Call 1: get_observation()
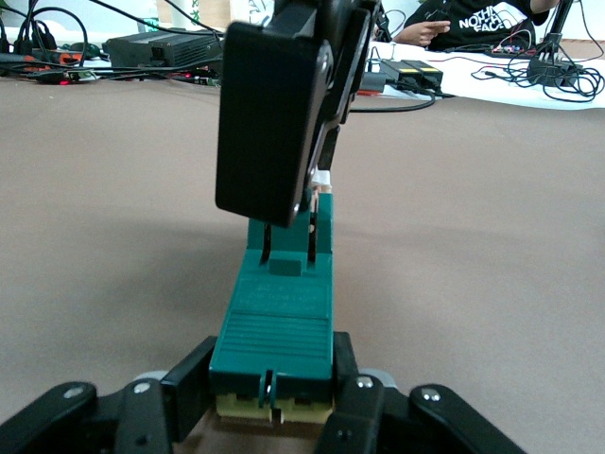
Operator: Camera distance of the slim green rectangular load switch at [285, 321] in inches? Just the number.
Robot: 5.5
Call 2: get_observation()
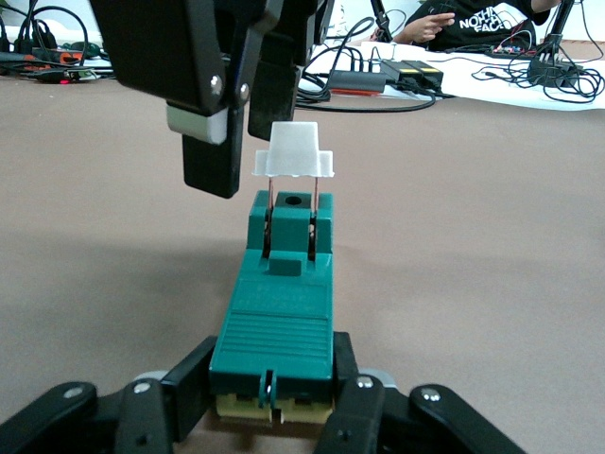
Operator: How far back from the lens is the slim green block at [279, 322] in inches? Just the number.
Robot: 5.5
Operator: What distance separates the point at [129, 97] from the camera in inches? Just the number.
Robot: 20.0
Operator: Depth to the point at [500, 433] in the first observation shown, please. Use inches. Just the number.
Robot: 3.6
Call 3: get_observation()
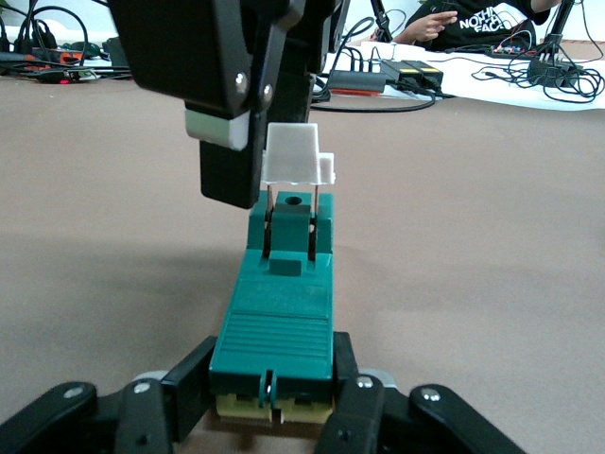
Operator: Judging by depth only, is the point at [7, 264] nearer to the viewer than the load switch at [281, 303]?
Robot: no
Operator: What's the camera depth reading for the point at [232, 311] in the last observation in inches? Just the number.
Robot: 5.6
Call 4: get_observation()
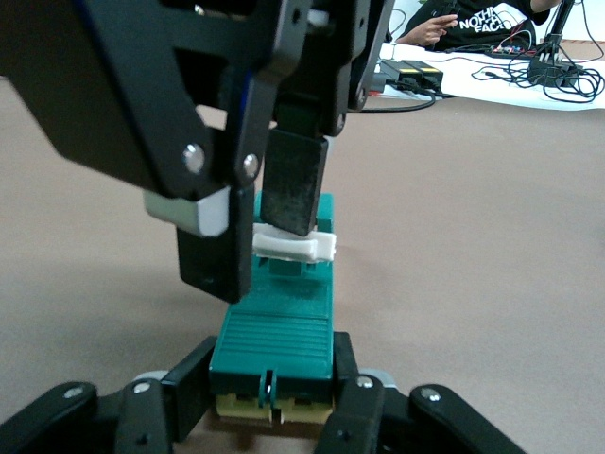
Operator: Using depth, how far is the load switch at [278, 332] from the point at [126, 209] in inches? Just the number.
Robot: 7.1
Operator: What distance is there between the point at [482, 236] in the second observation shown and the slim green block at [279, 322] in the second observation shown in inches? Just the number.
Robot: 6.8
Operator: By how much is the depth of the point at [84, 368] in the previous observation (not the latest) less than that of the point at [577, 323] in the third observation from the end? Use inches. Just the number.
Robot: 1.2
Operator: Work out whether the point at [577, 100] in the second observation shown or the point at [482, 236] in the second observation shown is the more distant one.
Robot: point at [577, 100] in the second observation shown
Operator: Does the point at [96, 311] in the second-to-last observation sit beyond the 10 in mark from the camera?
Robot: no
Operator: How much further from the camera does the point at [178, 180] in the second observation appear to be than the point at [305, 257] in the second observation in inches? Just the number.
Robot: 5.3
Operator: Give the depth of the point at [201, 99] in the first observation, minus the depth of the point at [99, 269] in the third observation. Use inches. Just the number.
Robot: 12.0
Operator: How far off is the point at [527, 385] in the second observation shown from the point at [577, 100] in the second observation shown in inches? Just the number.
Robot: 24.6
